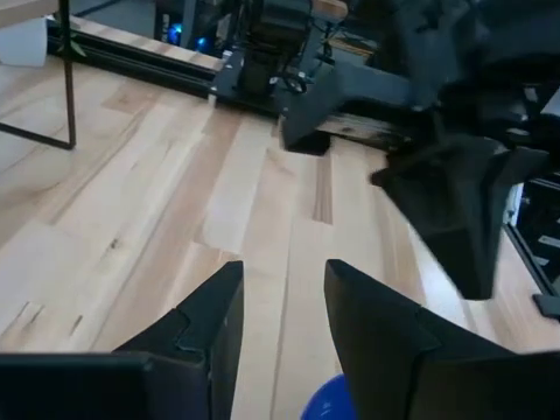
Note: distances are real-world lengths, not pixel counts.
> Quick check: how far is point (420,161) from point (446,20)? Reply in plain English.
Roughly 2.8 inches in a straight line.
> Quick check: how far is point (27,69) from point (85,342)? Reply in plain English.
Roughly 17.5 inches in a straight line.
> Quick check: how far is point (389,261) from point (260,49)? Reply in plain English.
Roughly 13.6 inches in a straight line.
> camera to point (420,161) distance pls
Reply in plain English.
7.6 inches.
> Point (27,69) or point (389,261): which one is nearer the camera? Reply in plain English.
It looks like point (389,261) is nearer.
